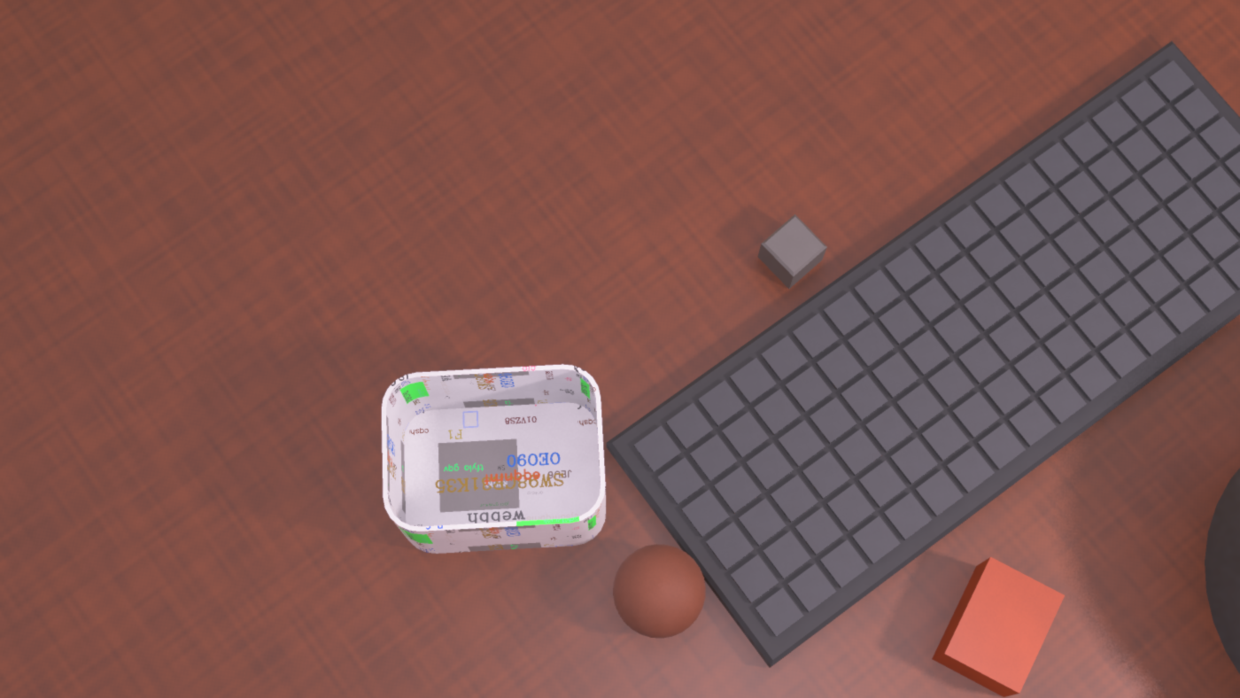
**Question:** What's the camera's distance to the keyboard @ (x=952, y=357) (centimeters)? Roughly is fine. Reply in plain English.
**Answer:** Depth: 79 cm.

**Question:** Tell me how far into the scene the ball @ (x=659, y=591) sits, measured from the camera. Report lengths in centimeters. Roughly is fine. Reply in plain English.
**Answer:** Around 73 cm.

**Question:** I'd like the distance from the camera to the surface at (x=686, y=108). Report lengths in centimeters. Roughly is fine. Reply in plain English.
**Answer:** Around 84 cm.

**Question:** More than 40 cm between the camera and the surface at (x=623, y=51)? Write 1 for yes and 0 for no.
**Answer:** 1

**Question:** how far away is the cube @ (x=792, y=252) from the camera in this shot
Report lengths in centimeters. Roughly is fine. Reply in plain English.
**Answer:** The camera is 79 cm from the cube @ (x=792, y=252).

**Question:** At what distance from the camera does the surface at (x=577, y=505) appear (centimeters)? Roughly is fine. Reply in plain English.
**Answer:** Looks like 78 cm.

